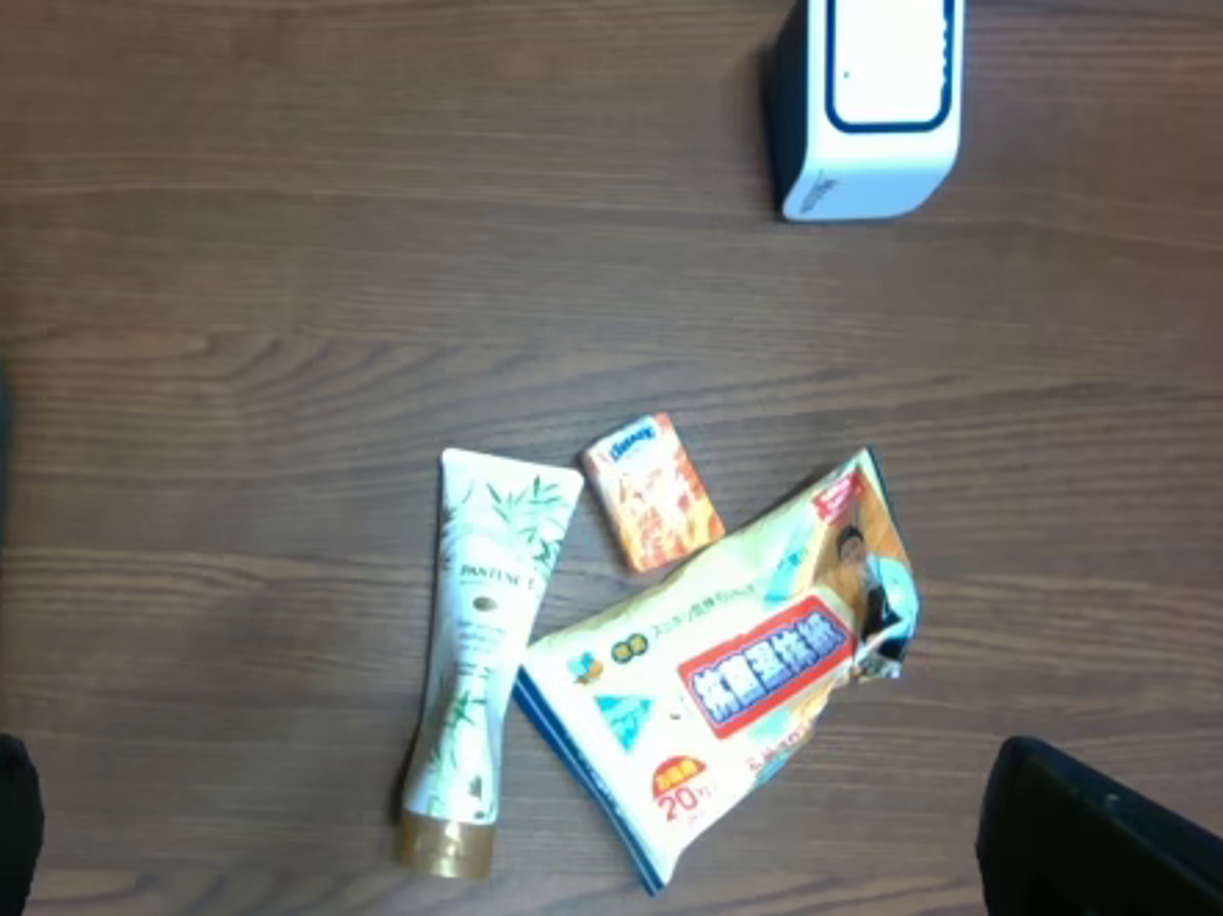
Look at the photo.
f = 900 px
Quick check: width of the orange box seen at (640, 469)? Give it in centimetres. I'd estimate 5 centimetres.
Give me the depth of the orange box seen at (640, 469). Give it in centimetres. Around 48 centimetres.
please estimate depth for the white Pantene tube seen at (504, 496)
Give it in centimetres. 48 centimetres from the camera.
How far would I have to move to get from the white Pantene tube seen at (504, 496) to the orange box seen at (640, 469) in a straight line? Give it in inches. Roughly 3 inches.
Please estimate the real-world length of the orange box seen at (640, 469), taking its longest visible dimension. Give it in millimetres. Looks like 76 millimetres.
